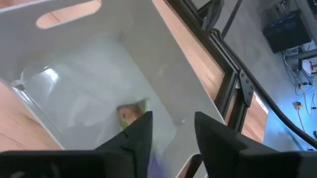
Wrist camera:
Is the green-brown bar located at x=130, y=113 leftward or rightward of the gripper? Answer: left
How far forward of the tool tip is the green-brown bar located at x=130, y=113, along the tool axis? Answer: 0.088 m
